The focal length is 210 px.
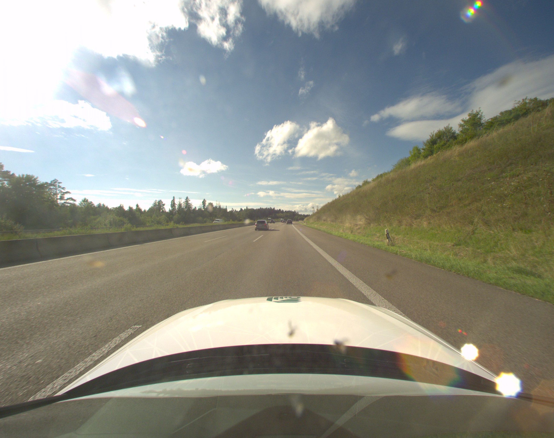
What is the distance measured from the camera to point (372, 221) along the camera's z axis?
20.6 m

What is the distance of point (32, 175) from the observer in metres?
50.1

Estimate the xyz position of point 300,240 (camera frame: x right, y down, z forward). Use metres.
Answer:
(1.44, 1.65, 15.44)

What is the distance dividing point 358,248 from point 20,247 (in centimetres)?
1467

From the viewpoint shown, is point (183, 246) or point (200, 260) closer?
point (200, 260)

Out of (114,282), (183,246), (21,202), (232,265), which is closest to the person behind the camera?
(114,282)

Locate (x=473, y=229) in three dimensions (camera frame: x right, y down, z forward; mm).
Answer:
(8763, 509, 9437)

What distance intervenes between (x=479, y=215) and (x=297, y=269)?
9293mm

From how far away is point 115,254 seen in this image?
9.68 meters

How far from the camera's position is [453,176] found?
17.4 metres

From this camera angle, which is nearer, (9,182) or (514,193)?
(514,193)

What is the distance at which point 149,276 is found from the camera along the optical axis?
5.74 m

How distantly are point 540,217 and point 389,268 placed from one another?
633 cm

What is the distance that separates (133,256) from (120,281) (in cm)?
438

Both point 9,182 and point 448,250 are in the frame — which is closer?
point 448,250

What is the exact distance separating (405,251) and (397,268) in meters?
2.65

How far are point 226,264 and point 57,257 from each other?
8.02m

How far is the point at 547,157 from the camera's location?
10.5 meters

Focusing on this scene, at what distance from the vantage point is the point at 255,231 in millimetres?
27142

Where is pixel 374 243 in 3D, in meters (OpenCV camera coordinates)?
(5.02, 1.35, 11.06)

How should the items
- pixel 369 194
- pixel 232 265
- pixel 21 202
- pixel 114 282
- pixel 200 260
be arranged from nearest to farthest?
pixel 114 282, pixel 232 265, pixel 200 260, pixel 369 194, pixel 21 202

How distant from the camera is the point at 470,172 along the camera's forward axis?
1523cm

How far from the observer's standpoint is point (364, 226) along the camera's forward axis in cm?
2196
